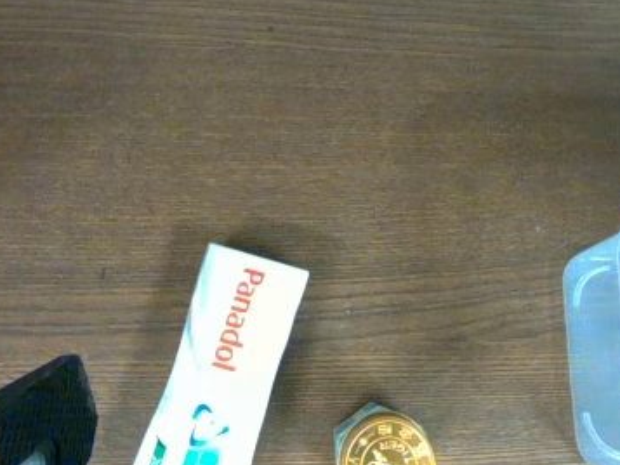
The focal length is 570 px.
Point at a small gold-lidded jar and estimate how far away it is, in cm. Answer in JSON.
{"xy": [381, 443], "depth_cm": 23.0}
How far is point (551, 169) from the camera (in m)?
0.333
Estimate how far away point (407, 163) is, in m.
0.325
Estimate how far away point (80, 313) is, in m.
0.281
